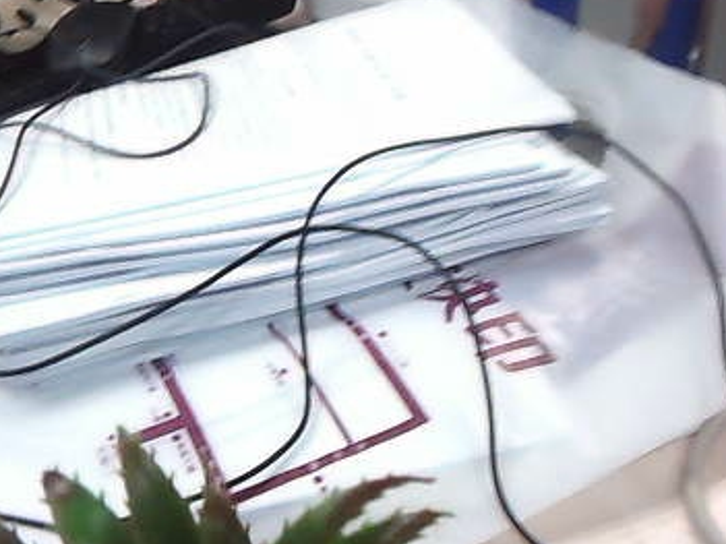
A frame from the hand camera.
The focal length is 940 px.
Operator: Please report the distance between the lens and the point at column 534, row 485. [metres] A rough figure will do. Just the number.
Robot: 0.38
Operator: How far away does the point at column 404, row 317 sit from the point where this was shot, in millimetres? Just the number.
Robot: 442
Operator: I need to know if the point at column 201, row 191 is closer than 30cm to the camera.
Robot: no
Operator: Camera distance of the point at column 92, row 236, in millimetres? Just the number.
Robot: 427
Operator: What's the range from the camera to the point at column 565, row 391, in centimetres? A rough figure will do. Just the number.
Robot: 41
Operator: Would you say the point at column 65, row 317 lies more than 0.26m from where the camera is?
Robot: yes
